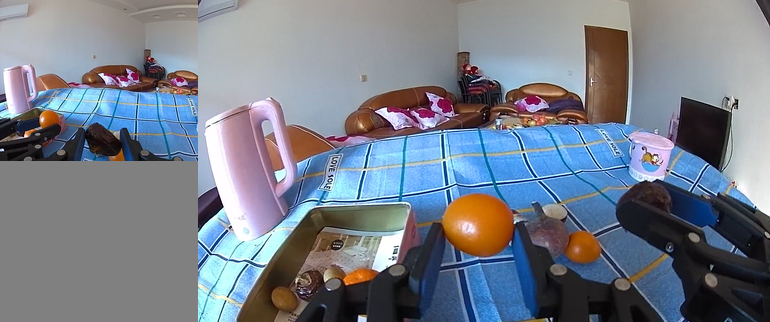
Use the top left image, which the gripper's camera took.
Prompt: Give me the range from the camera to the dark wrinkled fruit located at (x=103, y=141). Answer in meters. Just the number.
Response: 0.094

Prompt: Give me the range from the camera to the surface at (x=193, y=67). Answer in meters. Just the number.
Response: 2.858

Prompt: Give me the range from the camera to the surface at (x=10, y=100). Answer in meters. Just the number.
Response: 0.402

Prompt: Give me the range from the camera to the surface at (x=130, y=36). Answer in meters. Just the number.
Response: 3.733

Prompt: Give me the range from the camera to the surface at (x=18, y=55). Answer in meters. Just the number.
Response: 1.861

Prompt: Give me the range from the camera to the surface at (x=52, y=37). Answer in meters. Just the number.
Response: 2.271

